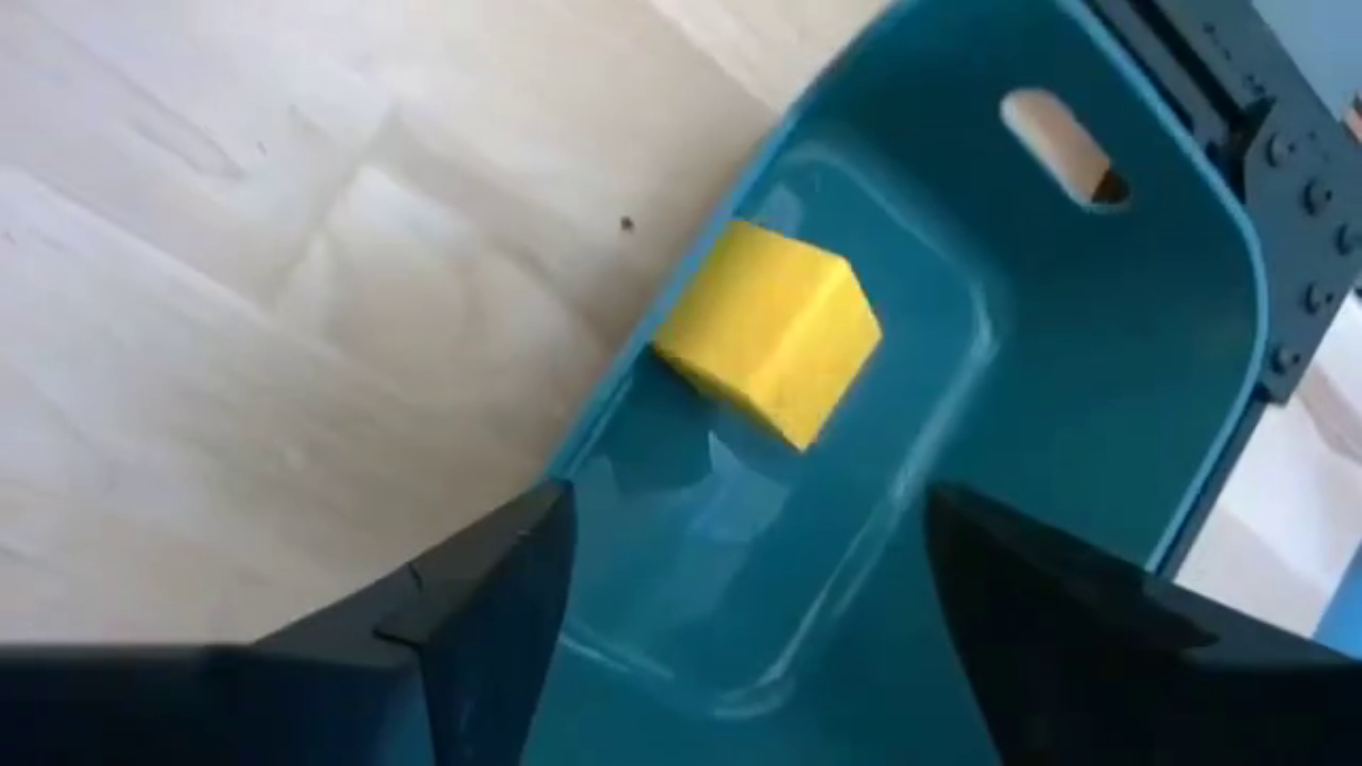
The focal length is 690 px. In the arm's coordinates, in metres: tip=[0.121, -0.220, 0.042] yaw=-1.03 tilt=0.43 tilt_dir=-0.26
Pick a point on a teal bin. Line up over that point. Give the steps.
Teal bin: pixel (1107, 320)
Where the gripper would land: (666, 453)
Error right in the picture ≈ 0.094 m
Error up in the picture ≈ 0.031 m
Picture right, in the arm's axes = (cos(yaw), sin(yaw)) = (cos(-1.03), sin(-1.03)) = (0.515, -0.857)
Picture up, in the arm's axes = (-sin(yaw), cos(yaw)) = (0.857, 0.515)
Move = error right × picture right + error up × picture up = 0.094 × (0.515, -0.857) + 0.031 × (0.857, 0.515) = (0.075, -0.065) m
Goal = tip + move = (0.121, -0.220) + (0.075, -0.065) = (0.196, -0.285) m
Length of the move = √(0.075² + (-0.065)²) = 0.099 m
Lined up already (within 0.02 m)? 0.099 ≥ 0.02, so no
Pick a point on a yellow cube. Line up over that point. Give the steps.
Yellow cube: pixel (771, 330)
Where the gripper would land: (666, 453)
Error right in the picture ≈ 0.011 m
Error up in the picture ≈ 0.027 m
Picture right, in the arm's axes = (cos(yaw), sin(yaw)) = (cos(-1.03), sin(-1.03)) = (0.515, -0.857)
Picture up, in the arm's axes = (-sin(yaw), cos(yaw)) = (0.857, 0.515)
Move = error right × picture right + error up × picture up = 0.011 × (0.515, -0.857) + 0.027 × (0.857, 0.515) = (0.029, 0.004) m
Goal = tip + move = (0.121, -0.220) + (0.029, 0.004) = (0.150, -0.216) m
Length of the move = √(0.029² + 0.004²) = 0.029 m
Lined up already (within 0.02 m)? 0.029 ≥ 0.02, so no
